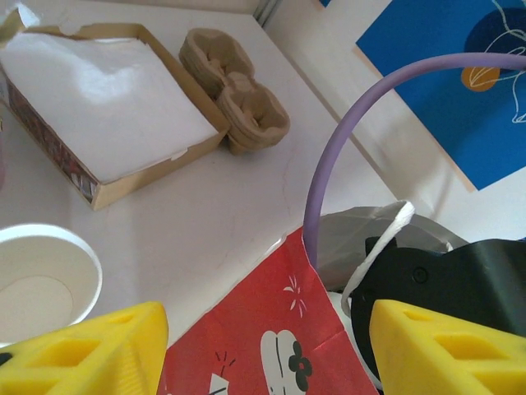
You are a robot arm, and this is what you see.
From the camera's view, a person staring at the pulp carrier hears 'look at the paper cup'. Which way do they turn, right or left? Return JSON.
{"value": "left"}

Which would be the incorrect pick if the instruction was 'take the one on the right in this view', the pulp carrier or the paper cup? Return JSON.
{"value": "the paper cup"}

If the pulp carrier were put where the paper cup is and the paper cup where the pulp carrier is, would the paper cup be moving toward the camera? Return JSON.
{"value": "no"}

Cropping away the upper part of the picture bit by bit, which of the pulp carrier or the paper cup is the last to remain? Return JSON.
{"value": "the paper cup"}

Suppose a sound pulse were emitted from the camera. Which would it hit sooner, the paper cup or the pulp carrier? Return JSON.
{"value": "the paper cup"}

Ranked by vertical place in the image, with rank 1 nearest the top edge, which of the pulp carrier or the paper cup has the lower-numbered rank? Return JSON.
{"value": "the pulp carrier"}

